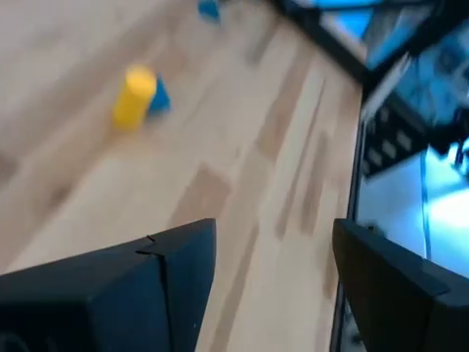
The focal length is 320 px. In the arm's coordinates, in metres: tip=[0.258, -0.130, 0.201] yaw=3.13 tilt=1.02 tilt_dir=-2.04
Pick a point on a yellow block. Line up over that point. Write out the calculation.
Yellow block: pixel (138, 93)
Going straight down, the gripper lands at: (110, 307)
Offset right in the image ≈ -0.026 m (measured in the arm's xy plane; from this camera angle, the point appears right of the landing spot)
Offset up in the image ≈ 0.182 m
Image right, in the arm's axes = (cos(yaw), sin(yaw)) = (cos(3.13), sin(3.13)) = (-1.000, 0.012)
Image up, in the arm's axes = (-sin(yaw), cos(yaw)) = (-0.012, -1.000)
Move = offset right × image right + offset up × image up = -0.026 × (-1.000, 0.012) + 0.182 × (-0.012, -1.000) = (0.024, -0.182) m
Target = tip + move = (0.258, -0.130) + (0.024, -0.182) = (0.282, -0.312) m
Length of the move = √(0.024² + (-0.182)²) = 0.184 m
Lined up to begin with (within 0.02 m)? 0.184 ≥ 0.02, so no
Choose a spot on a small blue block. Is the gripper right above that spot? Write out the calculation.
Small blue block: pixel (159, 106)
Going straight down, the gripper lands at: (110, 307)
Offset right in the image ≈ 0.008 m
Offset up in the image ≈ 0.214 m
Image right, in the arm's axes = (cos(yaw), sin(yaw)) = (cos(3.13), sin(3.13)) = (-1.000, 0.012)
Image up, in the arm's axes = (-sin(yaw), cos(yaw)) = (-0.012, -1.000)
Move = offset right × image right + offset up × image up = 0.008 × (-1.000, 0.012) + 0.214 × (-0.012, -1.000) = (-0.011, -0.214) m
Target = tip + move = (0.258, -0.130) + (-0.011, -0.214) = (0.247, -0.344) m
Length of the move = √((-0.011)² + (-0.214)²) = 0.214 m
Lined up (within 0.02 m)? 0.214 ≥ 0.02, so no
